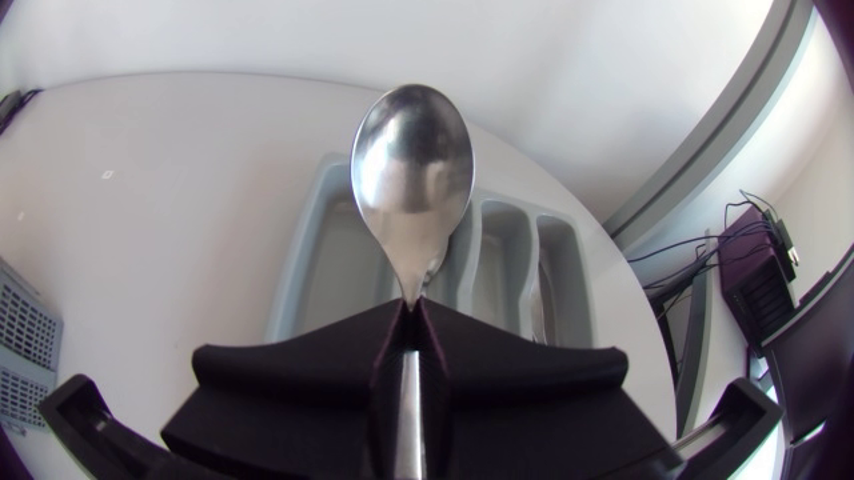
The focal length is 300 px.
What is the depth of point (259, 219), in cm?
28.0
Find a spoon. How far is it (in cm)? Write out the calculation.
Pixel: (414, 155)
Edge pixels: (355, 198), (469, 198)
Apparent size = 469 − 355 = 114 px
True size ≈ 3.7 cm
Depth = focal length × true size / apparent size = 300 × 3.7 / 114 = 9.7 cm
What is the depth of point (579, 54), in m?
0.402
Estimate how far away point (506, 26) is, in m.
0.382
